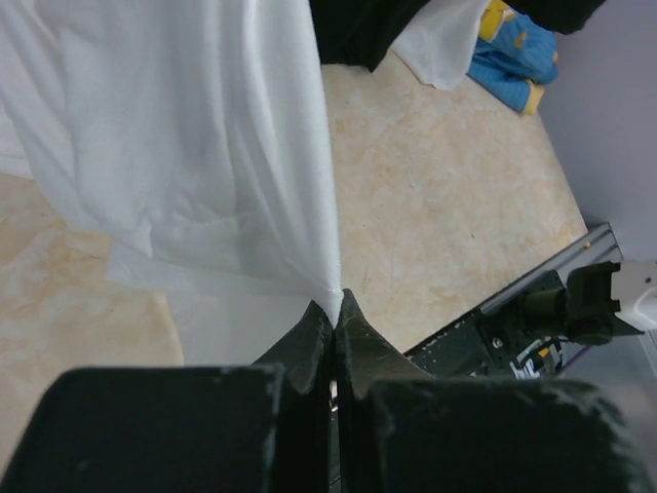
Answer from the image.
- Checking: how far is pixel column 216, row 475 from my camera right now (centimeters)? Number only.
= 2.9
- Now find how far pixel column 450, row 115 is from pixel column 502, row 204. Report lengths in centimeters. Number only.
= 15.7
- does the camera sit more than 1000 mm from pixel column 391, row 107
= No.
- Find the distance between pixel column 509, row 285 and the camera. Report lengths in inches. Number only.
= 22.8
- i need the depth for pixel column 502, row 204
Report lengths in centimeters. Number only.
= 60.9
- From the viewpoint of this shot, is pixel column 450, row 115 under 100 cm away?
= Yes.
